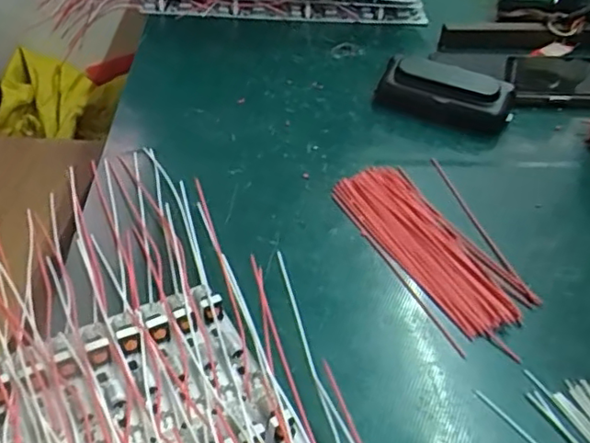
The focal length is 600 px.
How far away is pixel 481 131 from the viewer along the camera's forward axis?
0.476m

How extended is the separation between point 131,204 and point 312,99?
198 millimetres

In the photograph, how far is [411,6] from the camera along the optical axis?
0.616 metres

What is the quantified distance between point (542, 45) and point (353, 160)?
0.276 meters

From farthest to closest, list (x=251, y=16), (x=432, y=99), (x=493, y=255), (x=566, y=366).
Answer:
(x=251, y=16), (x=432, y=99), (x=493, y=255), (x=566, y=366)

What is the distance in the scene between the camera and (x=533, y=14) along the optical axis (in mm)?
591

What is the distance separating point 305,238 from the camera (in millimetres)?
379

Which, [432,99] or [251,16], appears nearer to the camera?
[432,99]

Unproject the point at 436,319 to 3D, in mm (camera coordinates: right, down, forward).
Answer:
(79, 54, 334)

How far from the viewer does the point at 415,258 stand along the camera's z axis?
1.200 feet

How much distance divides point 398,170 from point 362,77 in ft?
0.495

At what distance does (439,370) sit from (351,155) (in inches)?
7.46

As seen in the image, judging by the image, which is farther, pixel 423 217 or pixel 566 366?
pixel 423 217

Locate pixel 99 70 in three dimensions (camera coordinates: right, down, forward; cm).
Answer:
(-47.9, -37.1, 147.8)

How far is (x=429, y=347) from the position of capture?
0.319 m

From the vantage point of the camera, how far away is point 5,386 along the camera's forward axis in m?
0.269

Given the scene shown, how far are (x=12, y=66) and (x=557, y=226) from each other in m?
1.401

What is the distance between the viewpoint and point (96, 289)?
32.9 centimetres

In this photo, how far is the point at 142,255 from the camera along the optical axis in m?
0.346

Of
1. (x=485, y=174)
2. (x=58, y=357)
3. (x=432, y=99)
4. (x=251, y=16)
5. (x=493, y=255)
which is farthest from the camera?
(x=251, y=16)

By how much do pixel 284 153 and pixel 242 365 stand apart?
0.628 ft

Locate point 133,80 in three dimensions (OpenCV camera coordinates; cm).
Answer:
(-13.3, -11.7, 49.8)

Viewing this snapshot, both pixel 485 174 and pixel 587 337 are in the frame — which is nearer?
pixel 587 337
